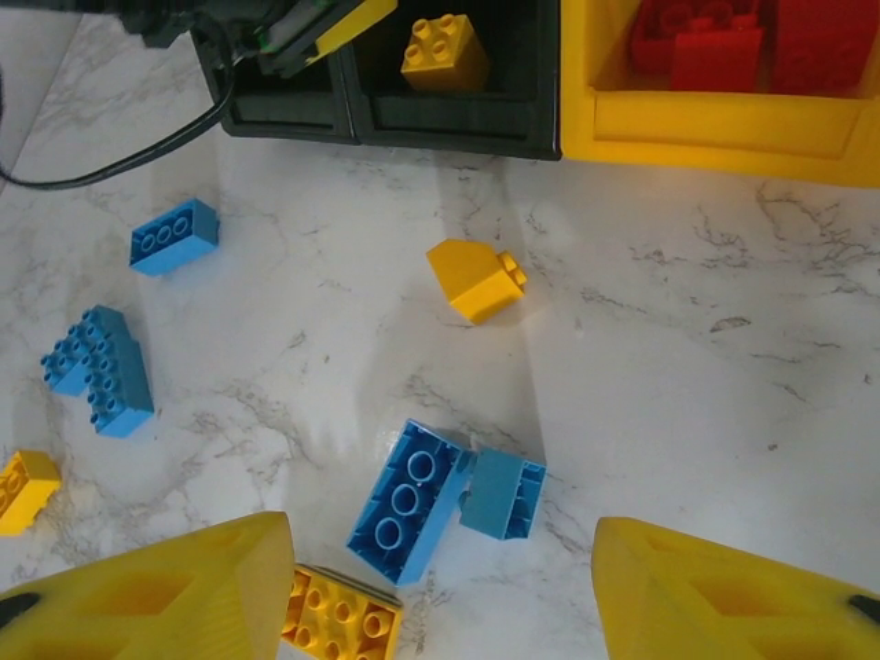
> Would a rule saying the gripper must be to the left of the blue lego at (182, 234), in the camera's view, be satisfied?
no
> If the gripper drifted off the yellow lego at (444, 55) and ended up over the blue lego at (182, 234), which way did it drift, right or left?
left
